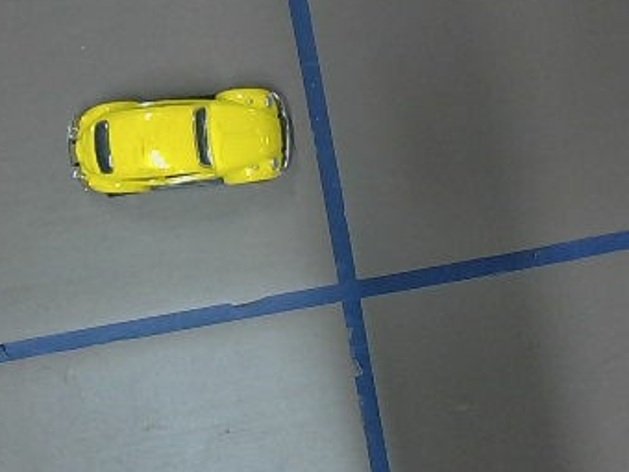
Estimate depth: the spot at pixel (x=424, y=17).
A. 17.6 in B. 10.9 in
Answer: A. 17.6 in
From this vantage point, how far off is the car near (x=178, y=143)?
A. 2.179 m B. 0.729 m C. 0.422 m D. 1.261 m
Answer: C. 0.422 m
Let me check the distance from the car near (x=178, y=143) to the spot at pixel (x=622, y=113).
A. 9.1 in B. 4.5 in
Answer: A. 9.1 in
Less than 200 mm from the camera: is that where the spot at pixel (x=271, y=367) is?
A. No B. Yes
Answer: A. No
